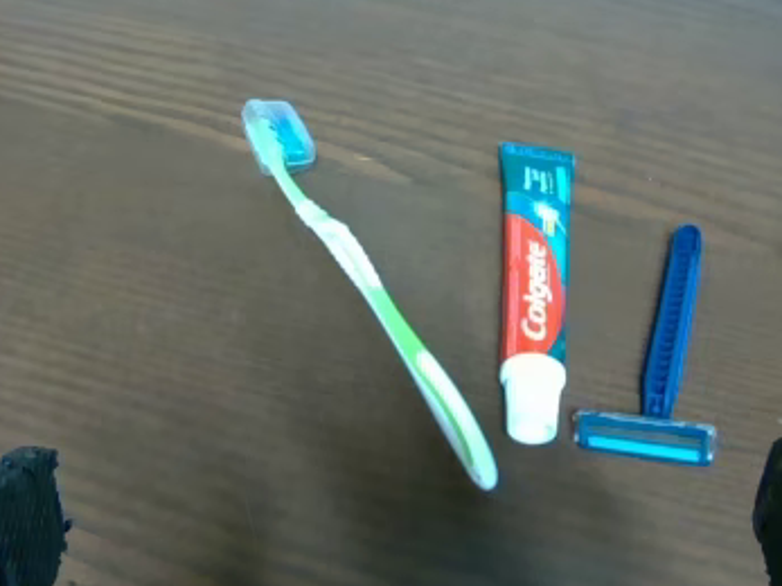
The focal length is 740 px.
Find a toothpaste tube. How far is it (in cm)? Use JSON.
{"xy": [537, 167], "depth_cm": 31.8}
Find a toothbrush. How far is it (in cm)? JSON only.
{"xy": [278, 134], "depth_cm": 31.8}
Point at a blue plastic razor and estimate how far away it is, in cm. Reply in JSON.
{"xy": [647, 436], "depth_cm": 24.2}
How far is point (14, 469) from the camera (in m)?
0.086
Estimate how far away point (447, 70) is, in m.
0.381
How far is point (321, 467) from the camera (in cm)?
23.0
